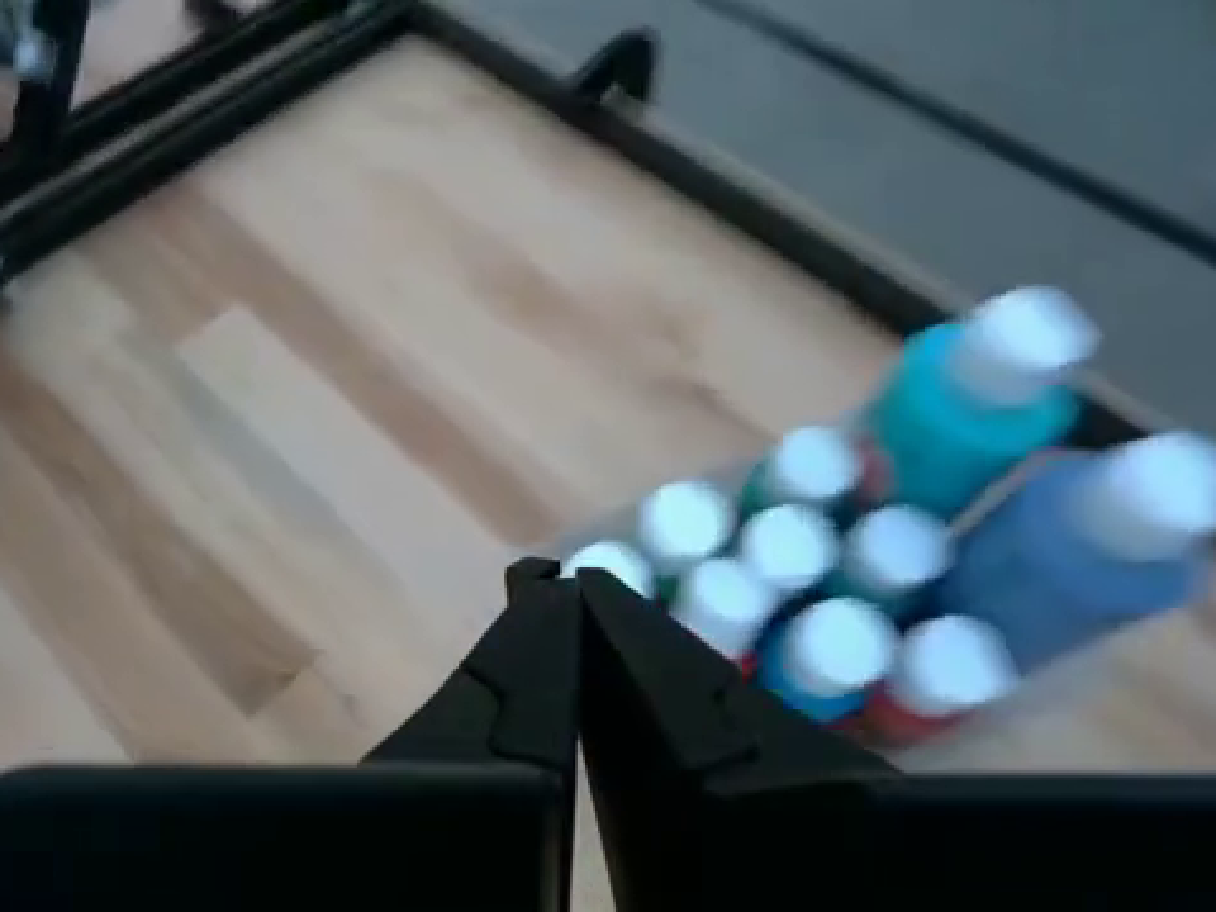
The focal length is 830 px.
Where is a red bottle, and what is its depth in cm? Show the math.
Pixel: (951, 675)
Opposite edges: (863, 715), (999, 637)
Span in pixels = √((999 - 863)² + (715 - 637)²) = 157 px
Real span ≈ 4.9 cm
Distance from the camera = focal length · real span / span in pixels = 830 · 4.9 / 157 = 25.9 cm
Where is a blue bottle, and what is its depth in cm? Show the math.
Pixel: (1088, 556)
Opposite edges: (1057, 459), (1127, 622)
Span in pixels = √((1127 - 1057)² + (622 - 459)²) = 177 px
Real span ≈ 4.6 cm
Distance from the camera = focal length · real span / span in pixels = 830 · 4.6 / 177 = 21.6 cm
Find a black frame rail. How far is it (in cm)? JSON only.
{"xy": [46, 188], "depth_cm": 47.0}
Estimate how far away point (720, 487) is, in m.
0.387
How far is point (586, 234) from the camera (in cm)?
46.7
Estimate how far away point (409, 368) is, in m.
0.423
